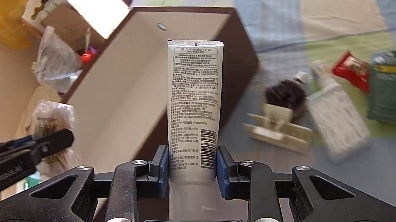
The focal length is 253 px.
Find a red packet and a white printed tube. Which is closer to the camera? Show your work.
Red packet: at (350, 67), depth ~ 28.7 cm
White printed tube: at (195, 91), depth ~ 13.2 cm
Comparison: 13.2 < 28.7
Closer: white printed tube
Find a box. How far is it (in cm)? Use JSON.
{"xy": [241, 61], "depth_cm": 35.6}
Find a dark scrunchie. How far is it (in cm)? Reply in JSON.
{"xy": [286, 94], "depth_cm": 30.4}
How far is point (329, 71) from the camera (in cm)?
30.5
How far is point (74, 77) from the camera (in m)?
1.178
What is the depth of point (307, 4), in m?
0.417
